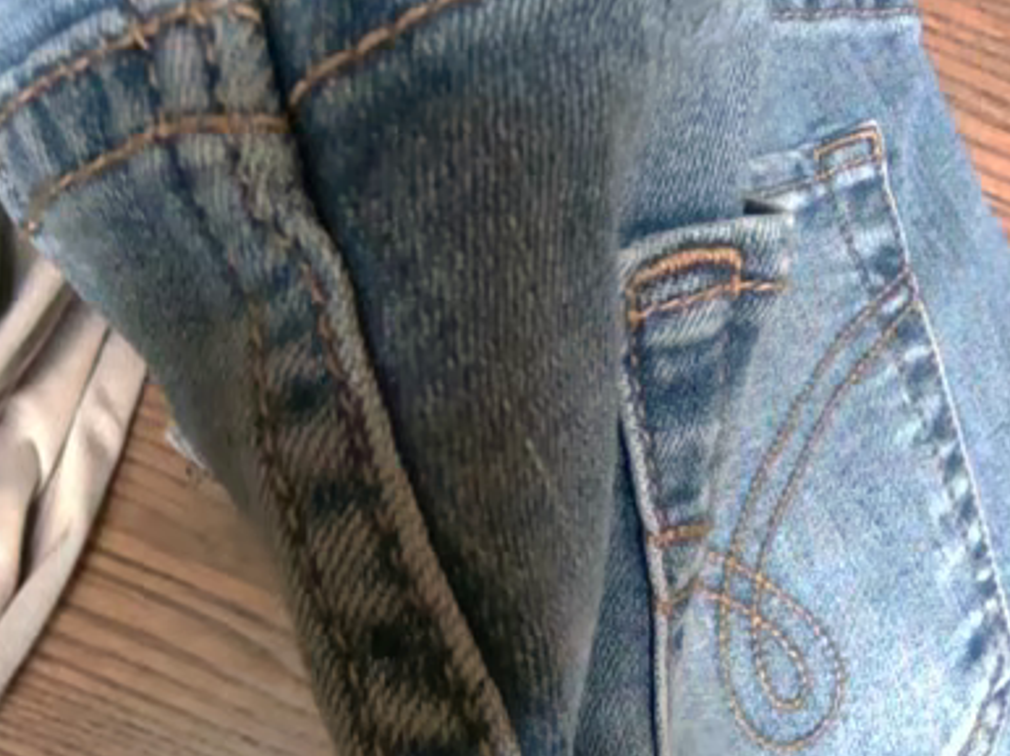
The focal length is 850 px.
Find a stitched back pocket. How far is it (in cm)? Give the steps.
Pixel: (835, 655)
Opposite edges: (650, 534), (976, 505)
Span in the image = √((976 − 650)² + (534 − 505)²) = 327 px
Physical span ≈ 7.4 cm
Depth = focal length × physical span / span in the image = 850 × 7.4 / 327 = 19.2 cm
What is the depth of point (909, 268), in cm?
18.6
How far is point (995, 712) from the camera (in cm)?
18.9
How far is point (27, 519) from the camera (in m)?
0.180
